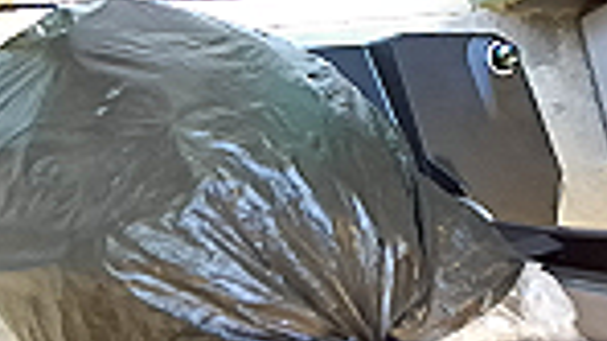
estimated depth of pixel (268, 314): 12 cm.
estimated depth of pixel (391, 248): 14 cm.
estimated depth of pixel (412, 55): 56 cm.
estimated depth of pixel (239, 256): 13 cm.
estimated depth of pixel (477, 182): 55 cm.
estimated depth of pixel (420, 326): 14 cm.
